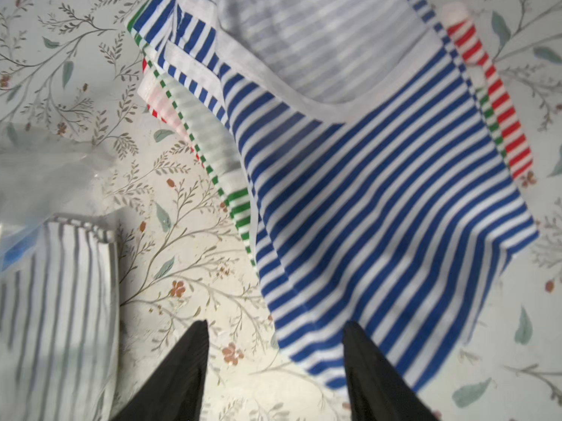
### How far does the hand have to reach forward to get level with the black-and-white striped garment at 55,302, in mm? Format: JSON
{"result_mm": 123}

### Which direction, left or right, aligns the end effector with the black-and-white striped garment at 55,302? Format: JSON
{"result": "left"}

